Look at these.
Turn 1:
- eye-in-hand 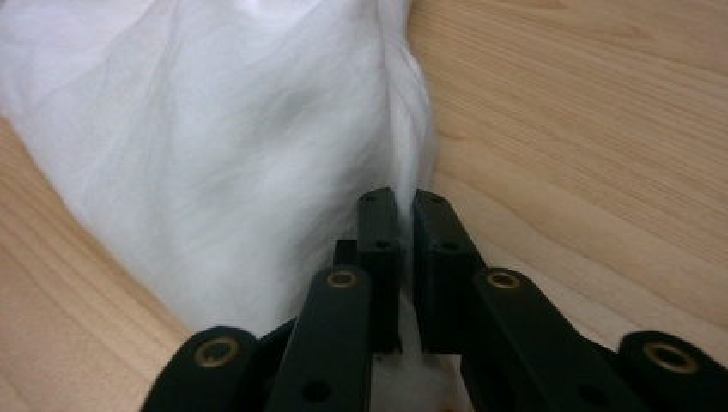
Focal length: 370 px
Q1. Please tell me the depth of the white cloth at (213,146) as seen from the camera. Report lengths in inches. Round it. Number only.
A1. 4

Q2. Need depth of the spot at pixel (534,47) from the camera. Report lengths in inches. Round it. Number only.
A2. 6

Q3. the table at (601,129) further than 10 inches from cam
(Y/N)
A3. N

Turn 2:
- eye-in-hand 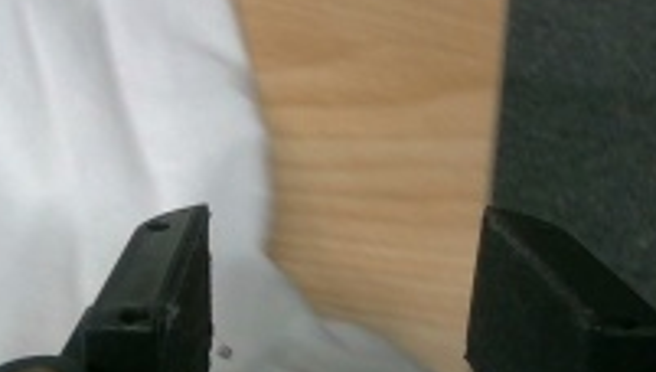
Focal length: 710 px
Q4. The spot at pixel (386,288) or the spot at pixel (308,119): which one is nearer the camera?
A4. spot at pixel (386,288)

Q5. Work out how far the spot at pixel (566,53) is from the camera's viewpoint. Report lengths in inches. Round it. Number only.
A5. 46

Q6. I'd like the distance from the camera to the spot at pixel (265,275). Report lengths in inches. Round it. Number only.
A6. 6

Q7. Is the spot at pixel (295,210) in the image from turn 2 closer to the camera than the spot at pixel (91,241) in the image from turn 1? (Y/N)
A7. N

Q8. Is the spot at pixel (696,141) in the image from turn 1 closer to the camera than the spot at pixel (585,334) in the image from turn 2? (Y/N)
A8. N

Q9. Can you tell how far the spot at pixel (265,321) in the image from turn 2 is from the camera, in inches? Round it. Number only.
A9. 6

